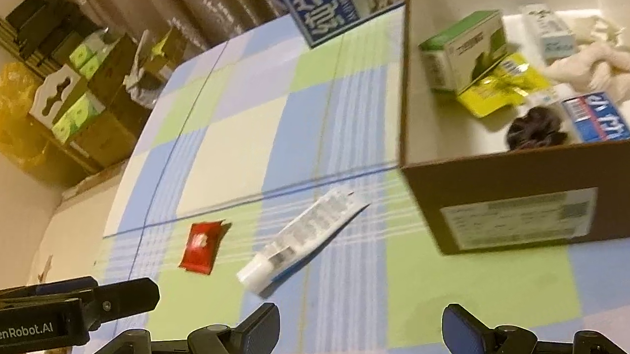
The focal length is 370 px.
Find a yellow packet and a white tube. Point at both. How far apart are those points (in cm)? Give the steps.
Yellow packet: pixel (502, 85), depth ≈ 33.6 cm
White tube: pixel (302, 239), depth ≈ 34.7 cm
Difference across the image ≈ 25.0 cm
Depth difference = 34.7 - 33.6 = 1.1 cm
Straight-line distance = sqrt(difference across the image^2 + depth difference^2) = sqrt(25.0^2 + 1.1^2) = 25.0 cm
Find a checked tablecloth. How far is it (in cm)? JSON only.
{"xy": [362, 285], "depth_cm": 31.1}
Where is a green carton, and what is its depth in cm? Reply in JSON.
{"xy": [461, 51], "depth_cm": 31.9}
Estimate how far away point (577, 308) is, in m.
0.23
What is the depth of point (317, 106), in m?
0.46
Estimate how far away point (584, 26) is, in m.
0.29
